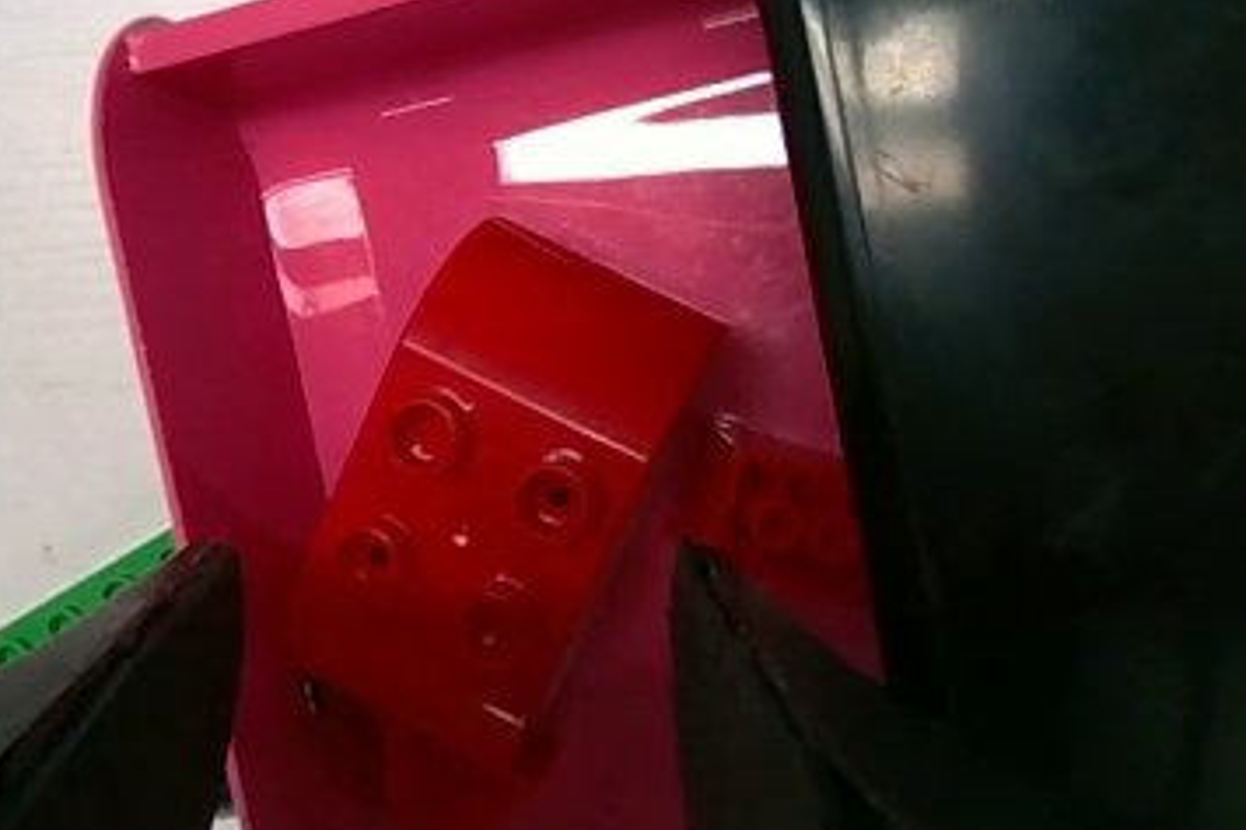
Do you know how wide the red brick is? Answer in a sentence.

My estimate is 1.2 inches.

What's the straight distance from the open magenta drawer at (190, 372) over to the red brick at (505, 495)? Tell me briefly.

Around 1.7 inches.

Give me the depth of the red brick. Answer in a sentence.

That's 5.9 inches.

